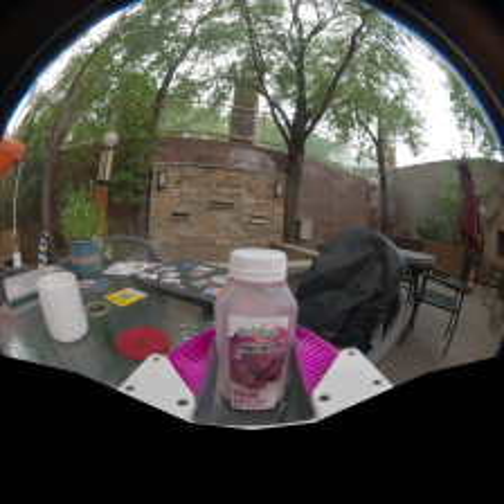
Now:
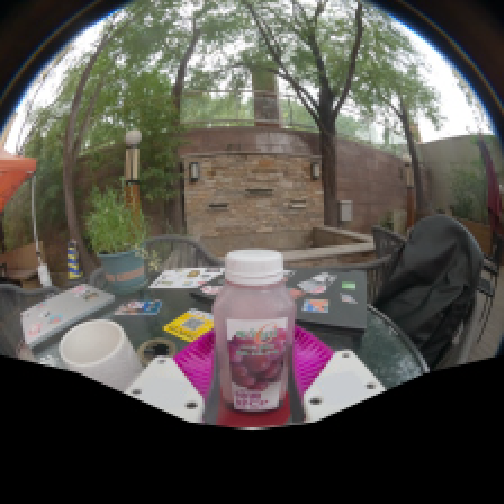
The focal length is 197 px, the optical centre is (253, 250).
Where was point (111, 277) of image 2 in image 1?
[74, 260]
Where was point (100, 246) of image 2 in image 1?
[69, 234]
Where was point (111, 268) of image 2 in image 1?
[75, 252]
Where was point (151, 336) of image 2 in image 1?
[96, 300]
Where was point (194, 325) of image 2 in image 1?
[126, 296]
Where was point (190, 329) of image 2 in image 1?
[122, 298]
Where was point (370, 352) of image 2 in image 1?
hidden
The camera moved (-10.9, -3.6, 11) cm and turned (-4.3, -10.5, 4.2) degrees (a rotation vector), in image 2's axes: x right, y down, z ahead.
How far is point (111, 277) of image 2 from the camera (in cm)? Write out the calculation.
Same point in image 1: (74, 260)
Lens distortion: too large to triangulate
Estimated depth ≈ 41.6 cm
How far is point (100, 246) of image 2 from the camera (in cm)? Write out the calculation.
Same point in image 1: (69, 234)
Lens distortion: too large to triangulate
Estimated depth ≈ 40.1 cm
